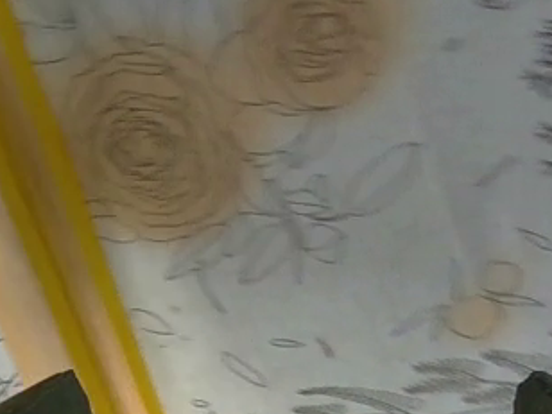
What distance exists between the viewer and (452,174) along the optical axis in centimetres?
15.4

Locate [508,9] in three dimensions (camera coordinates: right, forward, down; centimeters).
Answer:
(4.1, 14.0, -3.4)

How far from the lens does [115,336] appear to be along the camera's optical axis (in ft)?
0.595

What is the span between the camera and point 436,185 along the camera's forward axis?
0.509ft

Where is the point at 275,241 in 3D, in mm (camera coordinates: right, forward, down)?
(0, 168, 8)

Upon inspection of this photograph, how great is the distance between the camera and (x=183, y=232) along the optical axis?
0.172 m

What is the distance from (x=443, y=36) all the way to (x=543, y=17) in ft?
0.058

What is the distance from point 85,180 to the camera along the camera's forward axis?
172 mm

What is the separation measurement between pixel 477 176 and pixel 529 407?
46mm

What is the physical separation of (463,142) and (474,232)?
1.9 cm

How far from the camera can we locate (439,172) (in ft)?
0.505

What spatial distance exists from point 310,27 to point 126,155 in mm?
48

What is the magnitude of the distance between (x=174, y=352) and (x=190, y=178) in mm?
45

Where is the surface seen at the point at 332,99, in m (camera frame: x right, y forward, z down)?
(0.011, 0.153, -0.020)

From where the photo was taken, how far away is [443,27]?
143 mm

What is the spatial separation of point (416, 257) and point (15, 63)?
0.298 ft

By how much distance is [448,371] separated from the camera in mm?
171

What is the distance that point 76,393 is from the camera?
0.459 feet
